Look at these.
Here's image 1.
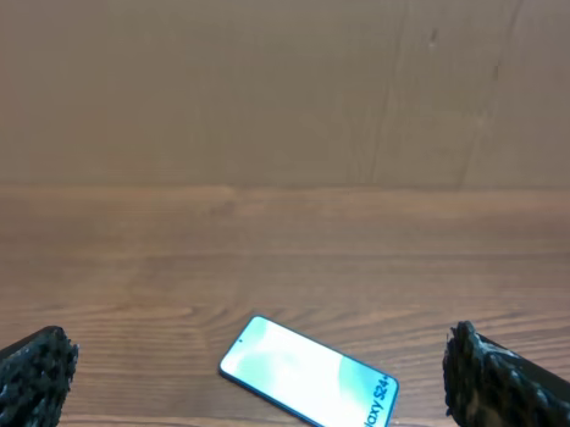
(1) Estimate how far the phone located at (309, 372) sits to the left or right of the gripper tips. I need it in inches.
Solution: 1.7 right
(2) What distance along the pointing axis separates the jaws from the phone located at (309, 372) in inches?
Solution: 7.7
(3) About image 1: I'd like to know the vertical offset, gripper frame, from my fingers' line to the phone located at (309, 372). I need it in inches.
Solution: 9.1 down
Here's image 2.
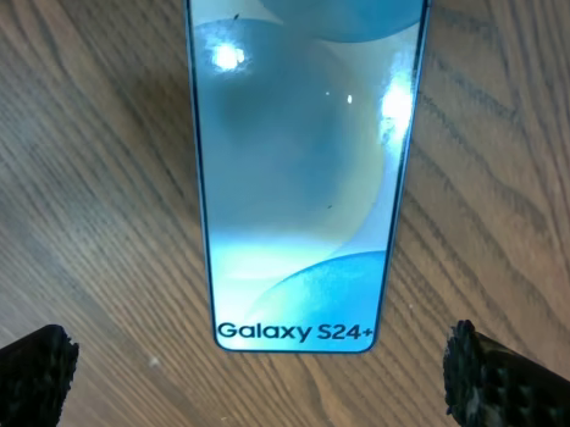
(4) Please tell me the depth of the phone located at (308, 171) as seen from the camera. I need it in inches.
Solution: 5.7
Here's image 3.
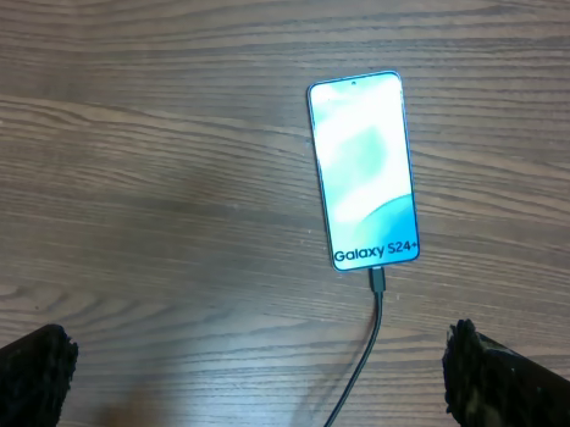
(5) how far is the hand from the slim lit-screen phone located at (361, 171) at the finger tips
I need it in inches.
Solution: 10.0
